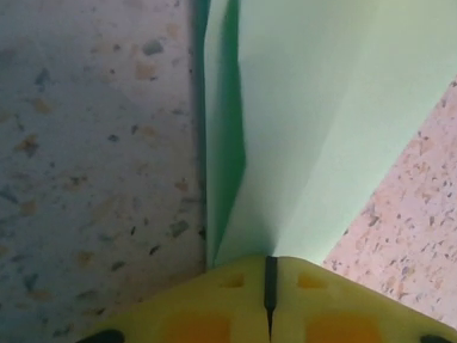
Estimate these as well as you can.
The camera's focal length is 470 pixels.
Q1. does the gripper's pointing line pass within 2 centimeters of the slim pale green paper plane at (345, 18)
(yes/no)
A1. no

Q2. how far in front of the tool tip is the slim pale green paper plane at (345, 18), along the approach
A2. 1.6 centimeters

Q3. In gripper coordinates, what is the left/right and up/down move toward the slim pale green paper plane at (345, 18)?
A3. right: 1.3 centimeters; up: 4.9 centimeters

